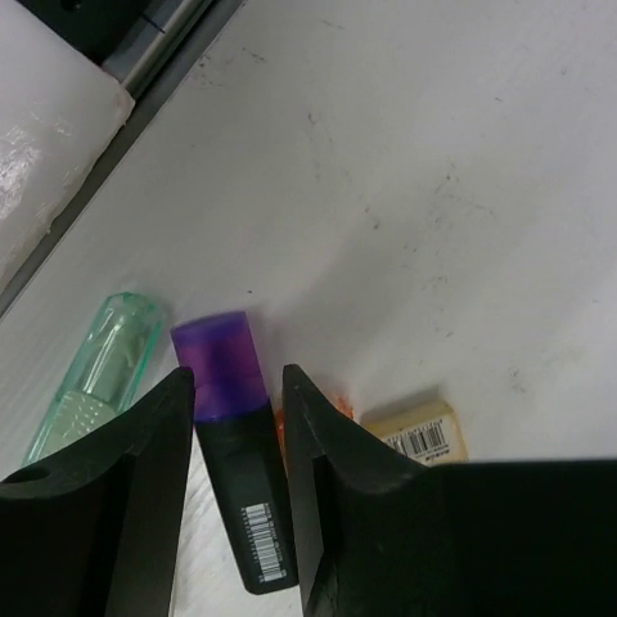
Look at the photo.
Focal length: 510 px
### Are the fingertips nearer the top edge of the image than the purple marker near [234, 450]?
yep

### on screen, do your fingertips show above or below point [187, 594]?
above

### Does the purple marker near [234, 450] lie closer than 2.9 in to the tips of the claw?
yep

